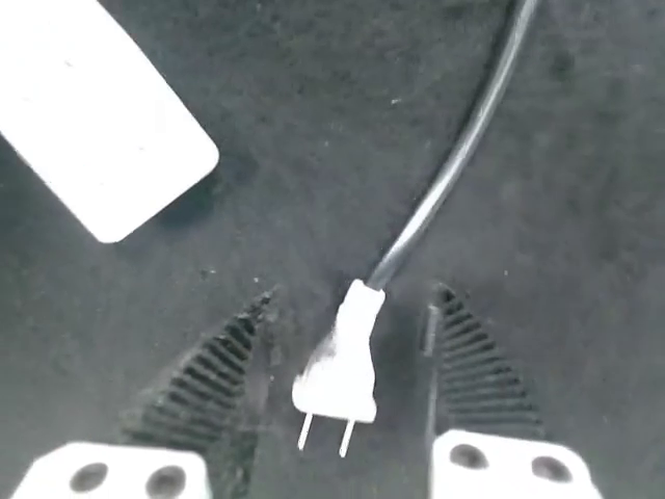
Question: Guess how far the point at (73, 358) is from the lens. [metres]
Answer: 0.137

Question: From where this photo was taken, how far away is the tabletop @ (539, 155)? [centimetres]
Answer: 12.2

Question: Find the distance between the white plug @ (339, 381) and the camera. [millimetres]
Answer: 132

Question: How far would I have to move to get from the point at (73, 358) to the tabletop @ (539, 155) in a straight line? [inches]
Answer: 5.5

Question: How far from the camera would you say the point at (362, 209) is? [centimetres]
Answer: 12.5

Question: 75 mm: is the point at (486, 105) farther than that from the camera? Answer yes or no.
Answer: yes

